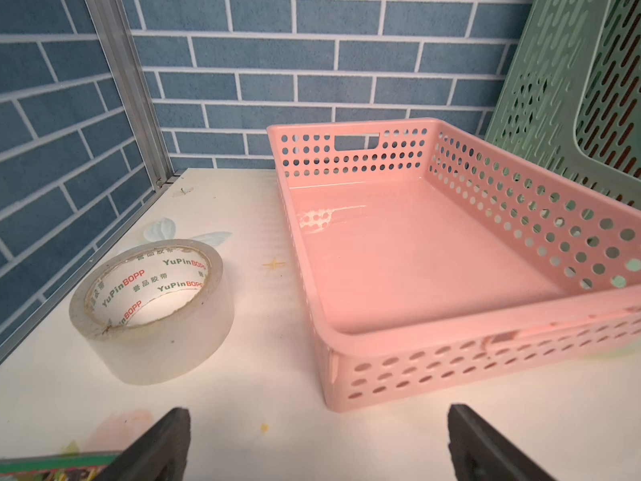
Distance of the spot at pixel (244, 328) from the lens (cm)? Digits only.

21.6

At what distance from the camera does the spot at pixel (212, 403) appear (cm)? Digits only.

17.0

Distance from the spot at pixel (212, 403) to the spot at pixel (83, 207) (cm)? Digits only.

32.5

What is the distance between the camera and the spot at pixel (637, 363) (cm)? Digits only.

18.8

